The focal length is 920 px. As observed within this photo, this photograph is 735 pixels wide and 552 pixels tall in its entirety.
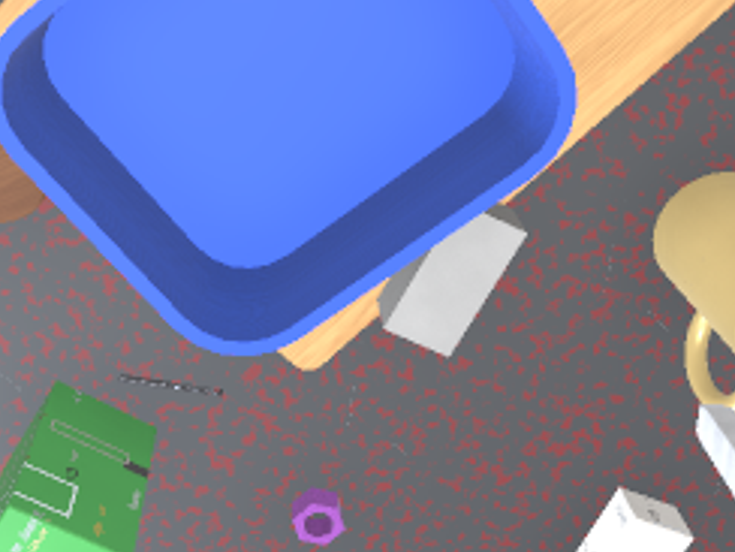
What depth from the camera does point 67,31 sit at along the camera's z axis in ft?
1.296

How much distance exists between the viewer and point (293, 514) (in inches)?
20.59

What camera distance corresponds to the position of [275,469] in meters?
0.521

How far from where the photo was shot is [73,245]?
448 millimetres

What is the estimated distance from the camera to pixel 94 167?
39.5 cm

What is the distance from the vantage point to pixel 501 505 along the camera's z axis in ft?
1.793

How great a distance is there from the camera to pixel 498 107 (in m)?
0.426

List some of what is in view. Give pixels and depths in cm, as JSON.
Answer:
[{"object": "bin", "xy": [284, 76], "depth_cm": 41.5}, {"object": "box", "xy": [58, 514], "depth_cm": 41.0}, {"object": "block", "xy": [450, 282], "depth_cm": 44.2}]

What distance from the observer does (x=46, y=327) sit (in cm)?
46.7
